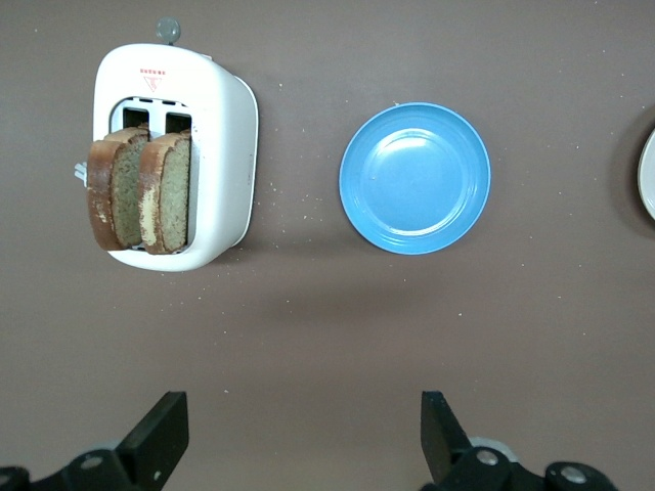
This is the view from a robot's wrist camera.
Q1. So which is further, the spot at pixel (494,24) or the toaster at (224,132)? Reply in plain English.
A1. The spot at pixel (494,24) is the farther one.

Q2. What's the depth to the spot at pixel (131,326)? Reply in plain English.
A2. It's 59.9 cm away.

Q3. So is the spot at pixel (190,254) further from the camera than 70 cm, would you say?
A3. No

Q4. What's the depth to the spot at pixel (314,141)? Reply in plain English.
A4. The spot at pixel (314,141) sits about 53.5 cm away.

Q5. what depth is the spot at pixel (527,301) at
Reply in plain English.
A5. It's about 58.1 cm away.

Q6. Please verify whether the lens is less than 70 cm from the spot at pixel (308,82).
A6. Yes

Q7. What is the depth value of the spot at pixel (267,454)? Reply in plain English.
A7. The spot at pixel (267,454) sits about 64.5 cm away.

